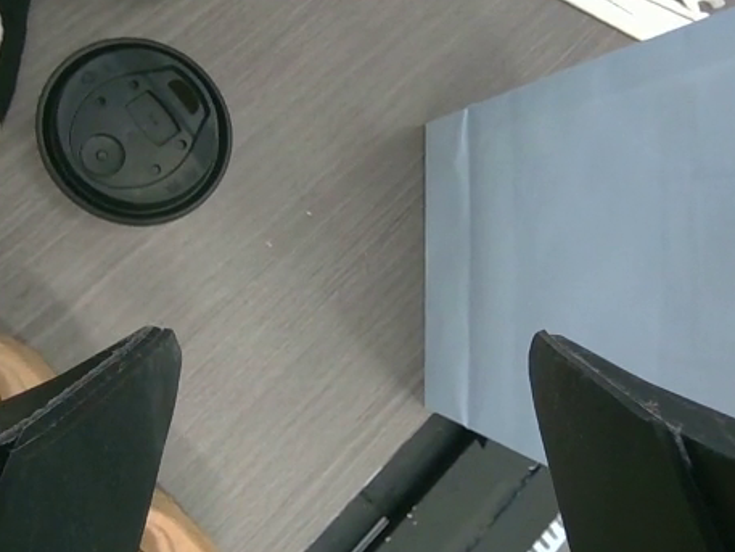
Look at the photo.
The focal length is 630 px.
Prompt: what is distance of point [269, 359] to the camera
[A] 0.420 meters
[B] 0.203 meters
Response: [A] 0.420 meters

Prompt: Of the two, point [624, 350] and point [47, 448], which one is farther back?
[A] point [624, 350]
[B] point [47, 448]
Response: [A] point [624, 350]

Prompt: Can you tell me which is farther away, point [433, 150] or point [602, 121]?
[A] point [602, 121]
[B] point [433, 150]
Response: [B] point [433, 150]

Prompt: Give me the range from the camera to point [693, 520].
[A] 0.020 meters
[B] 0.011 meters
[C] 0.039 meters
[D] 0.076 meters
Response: [D] 0.076 meters

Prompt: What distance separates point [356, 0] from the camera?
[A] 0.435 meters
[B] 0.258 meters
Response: [A] 0.435 meters

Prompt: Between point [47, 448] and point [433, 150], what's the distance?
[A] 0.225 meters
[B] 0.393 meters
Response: [B] 0.393 meters

